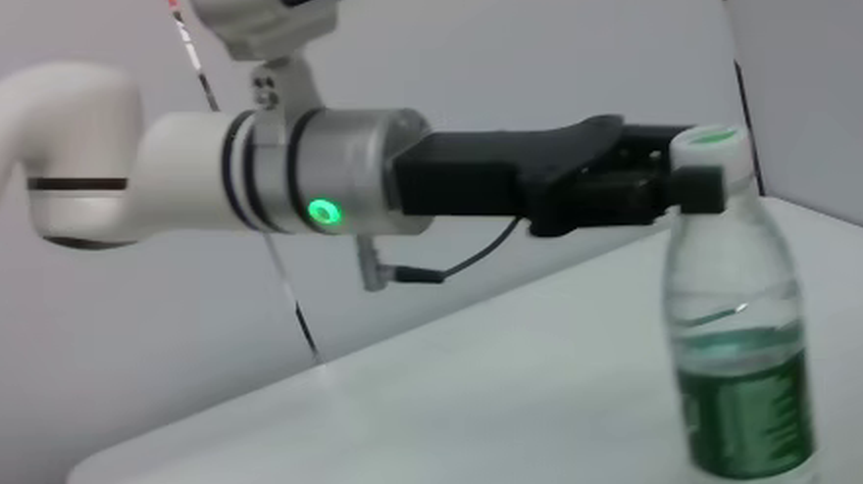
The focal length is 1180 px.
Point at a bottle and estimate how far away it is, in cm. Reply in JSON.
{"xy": [730, 277], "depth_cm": 49.0}
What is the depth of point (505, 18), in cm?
88.0
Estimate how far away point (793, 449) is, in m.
0.528
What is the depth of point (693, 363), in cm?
51.0
